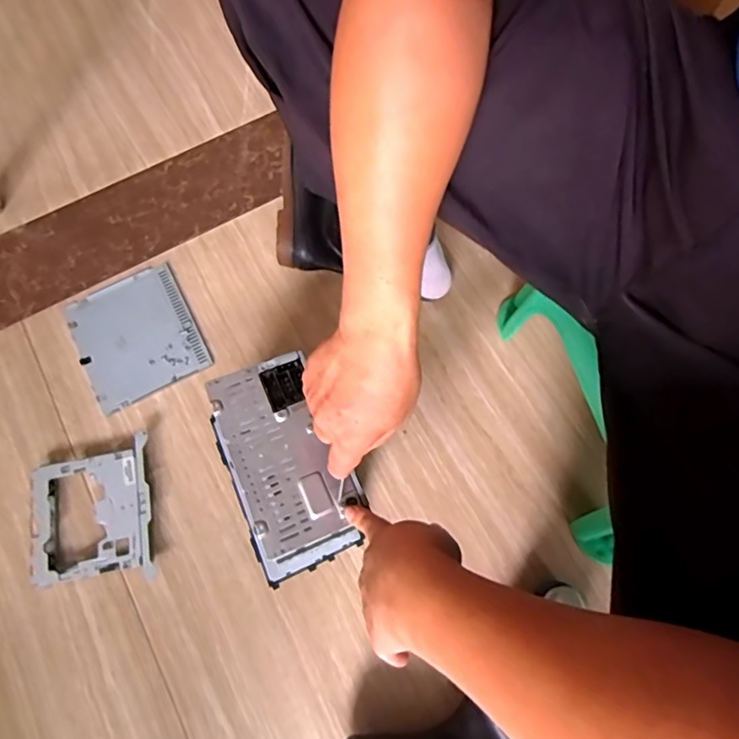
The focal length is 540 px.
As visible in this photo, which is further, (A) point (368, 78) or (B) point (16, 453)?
(B) point (16, 453)

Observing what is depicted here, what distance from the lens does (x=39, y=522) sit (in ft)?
2.163

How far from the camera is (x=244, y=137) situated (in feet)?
2.841

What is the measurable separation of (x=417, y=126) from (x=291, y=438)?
0.999 ft

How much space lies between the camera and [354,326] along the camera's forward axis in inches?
15.01

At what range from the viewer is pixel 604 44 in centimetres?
36.2

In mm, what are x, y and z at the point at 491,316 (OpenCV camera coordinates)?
(170, -74, 756)

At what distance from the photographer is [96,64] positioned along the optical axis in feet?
2.996

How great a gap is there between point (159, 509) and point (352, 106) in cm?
55.7

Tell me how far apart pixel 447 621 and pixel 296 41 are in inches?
15.09

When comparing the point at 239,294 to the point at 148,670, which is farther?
the point at 239,294

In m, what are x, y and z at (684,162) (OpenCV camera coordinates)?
(0.203, -0.133, 0.347)

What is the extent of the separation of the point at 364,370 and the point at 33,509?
51.5 centimetres

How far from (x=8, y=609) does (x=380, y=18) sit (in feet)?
2.482

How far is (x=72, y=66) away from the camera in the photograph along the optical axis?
2.981 ft

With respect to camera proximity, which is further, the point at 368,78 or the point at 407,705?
the point at 407,705

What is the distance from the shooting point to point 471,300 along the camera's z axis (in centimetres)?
75.8

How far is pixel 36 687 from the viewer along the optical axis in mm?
635

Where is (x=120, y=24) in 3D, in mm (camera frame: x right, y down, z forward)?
(-437, -604, 948)

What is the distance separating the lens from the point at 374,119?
1.054 ft

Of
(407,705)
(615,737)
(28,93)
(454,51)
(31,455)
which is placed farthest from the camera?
(28,93)

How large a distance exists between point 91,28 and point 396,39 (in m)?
0.884

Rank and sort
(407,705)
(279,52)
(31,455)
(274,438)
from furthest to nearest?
(31,455), (407,705), (274,438), (279,52)
